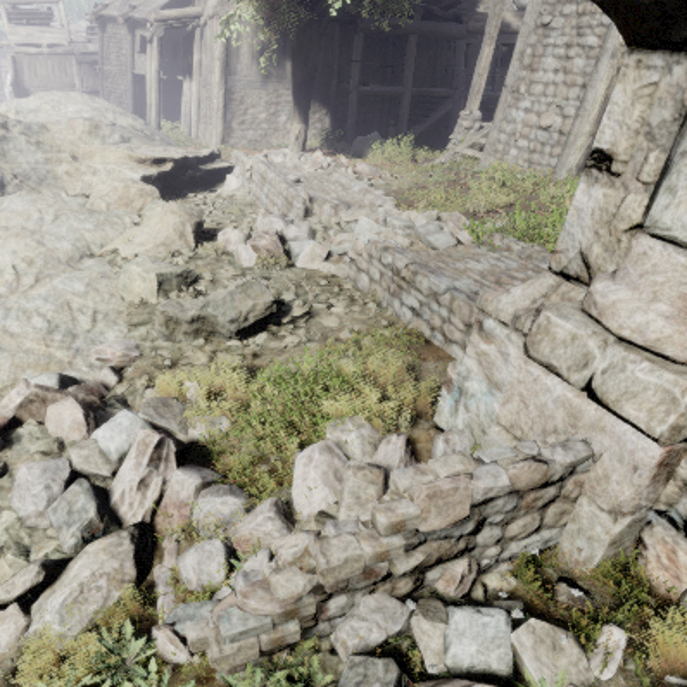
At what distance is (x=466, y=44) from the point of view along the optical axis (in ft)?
89.9

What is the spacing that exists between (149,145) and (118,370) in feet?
37.4

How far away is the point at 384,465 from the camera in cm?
379

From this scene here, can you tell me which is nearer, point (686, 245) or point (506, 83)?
point (686, 245)

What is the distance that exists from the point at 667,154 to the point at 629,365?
1.17 meters

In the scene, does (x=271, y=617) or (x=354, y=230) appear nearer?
(x=271, y=617)

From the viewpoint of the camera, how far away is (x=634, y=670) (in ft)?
8.54

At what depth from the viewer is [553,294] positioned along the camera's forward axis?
3762 mm

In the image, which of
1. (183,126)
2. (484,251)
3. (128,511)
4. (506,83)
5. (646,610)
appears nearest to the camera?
(646,610)

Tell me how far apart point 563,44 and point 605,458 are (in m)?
12.2

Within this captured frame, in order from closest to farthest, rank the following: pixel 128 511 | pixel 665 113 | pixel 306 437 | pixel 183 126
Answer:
pixel 665 113 < pixel 128 511 < pixel 306 437 < pixel 183 126

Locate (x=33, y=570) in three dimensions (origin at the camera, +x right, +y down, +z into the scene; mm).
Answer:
(-1930, 1411, 3097)

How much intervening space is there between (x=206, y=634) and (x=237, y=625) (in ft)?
0.85

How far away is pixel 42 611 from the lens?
299 cm

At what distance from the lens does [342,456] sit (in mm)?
3854

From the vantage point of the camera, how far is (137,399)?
5.15m

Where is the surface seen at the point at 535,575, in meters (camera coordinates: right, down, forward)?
(1.00, 1.24, 2.94)

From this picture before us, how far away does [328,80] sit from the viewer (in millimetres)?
25487

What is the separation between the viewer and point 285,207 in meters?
10.1

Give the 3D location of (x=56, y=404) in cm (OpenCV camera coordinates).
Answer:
(-248, 53, 445)

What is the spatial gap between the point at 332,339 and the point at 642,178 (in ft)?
10.1

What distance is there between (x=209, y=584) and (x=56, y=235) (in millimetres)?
7661

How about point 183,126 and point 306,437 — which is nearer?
point 306,437
